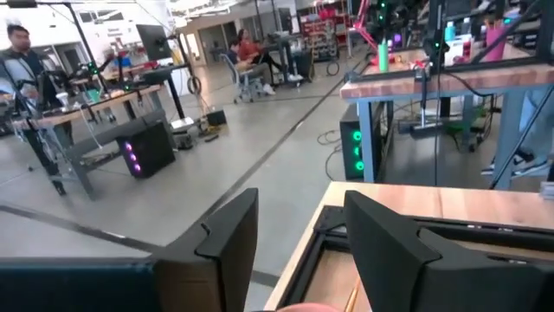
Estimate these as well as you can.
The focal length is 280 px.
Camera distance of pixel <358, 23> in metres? Roughly 1.68 metres
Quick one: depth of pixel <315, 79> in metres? Roughly 5.60 metres
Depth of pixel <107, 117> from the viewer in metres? Roughly 3.48 metres
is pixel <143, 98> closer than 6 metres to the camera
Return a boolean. True
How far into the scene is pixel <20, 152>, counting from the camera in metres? Roughly 4.68 metres
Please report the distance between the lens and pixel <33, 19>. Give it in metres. Roughly 3.97 metres
